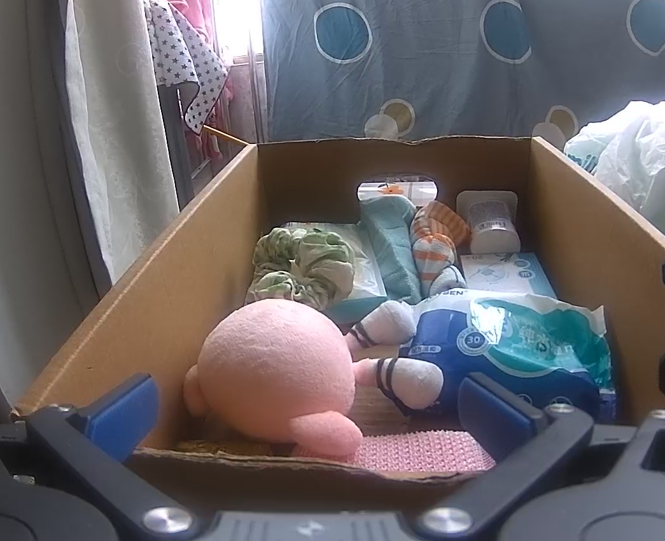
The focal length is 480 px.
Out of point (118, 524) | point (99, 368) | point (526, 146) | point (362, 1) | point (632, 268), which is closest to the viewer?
point (118, 524)

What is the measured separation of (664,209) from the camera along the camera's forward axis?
27.1cm

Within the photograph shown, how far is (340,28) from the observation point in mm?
1521

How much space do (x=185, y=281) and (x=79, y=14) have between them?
2.358ft

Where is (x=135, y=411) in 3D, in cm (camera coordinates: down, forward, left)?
(3.7, 11.0, 5.1)

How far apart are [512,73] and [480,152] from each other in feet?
3.888

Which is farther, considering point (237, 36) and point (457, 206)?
point (237, 36)

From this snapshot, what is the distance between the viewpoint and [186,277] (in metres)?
0.244

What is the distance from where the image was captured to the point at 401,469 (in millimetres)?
191

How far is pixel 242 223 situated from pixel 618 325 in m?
0.277

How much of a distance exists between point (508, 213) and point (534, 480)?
395 millimetres

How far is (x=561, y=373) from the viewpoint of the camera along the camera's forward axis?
0.235m

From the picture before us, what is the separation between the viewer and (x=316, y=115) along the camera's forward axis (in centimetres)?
171.4

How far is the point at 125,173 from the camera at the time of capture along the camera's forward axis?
832 mm

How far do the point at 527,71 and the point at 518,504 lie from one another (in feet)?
5.205

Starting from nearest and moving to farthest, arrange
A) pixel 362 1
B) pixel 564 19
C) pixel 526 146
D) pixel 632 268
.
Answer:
pixel 632 268
pixel 526 146
pixel 564 19
pixel 362 1

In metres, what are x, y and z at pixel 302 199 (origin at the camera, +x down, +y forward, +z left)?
(-0.069, 0.455, 0.029)

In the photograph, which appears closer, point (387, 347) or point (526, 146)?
point (387, 347)

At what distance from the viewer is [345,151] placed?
436 millimetres

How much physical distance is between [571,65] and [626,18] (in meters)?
0.274

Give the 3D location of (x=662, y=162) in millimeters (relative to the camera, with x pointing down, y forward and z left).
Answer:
(-76, 271, -236)

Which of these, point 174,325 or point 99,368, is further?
point 174,325

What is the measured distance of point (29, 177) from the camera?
649mm
